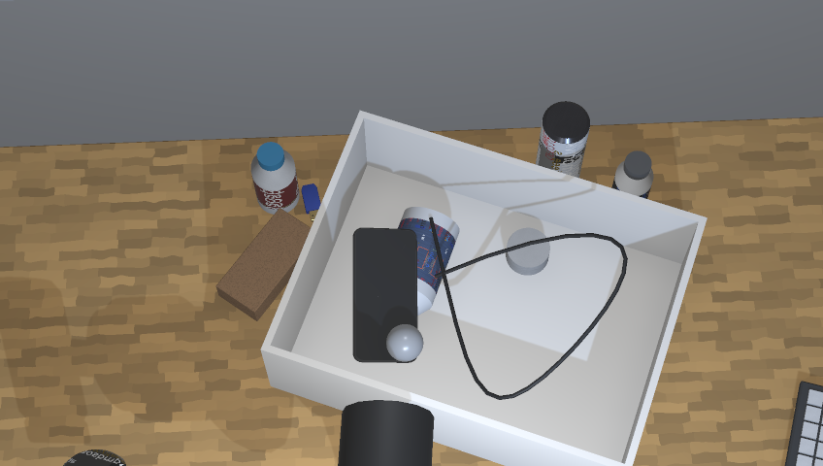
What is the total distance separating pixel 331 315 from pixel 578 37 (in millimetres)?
796

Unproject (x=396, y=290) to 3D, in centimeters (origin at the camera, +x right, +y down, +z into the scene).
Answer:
(-1.6, 6.3, 169.3)

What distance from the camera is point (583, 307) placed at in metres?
1.77

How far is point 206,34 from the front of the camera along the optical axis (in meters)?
2.32

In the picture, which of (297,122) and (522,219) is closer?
(522,219)

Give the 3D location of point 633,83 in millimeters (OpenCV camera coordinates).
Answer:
(356, -241, 2501)

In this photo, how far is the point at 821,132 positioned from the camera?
6.099 ft

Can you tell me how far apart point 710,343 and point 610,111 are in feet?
2.94

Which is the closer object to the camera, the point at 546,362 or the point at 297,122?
the point at 546,362

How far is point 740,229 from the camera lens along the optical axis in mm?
1808

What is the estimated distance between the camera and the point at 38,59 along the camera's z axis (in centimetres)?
236.3

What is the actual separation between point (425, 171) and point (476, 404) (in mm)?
278

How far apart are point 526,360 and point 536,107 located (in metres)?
0.90

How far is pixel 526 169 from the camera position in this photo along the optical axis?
1.71 meters

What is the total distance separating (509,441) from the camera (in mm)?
1610

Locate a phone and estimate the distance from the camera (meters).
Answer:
(382, 289), 1.690 meters

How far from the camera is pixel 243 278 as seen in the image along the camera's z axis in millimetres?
1752

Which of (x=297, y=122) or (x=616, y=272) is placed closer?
(x=616, y=272)
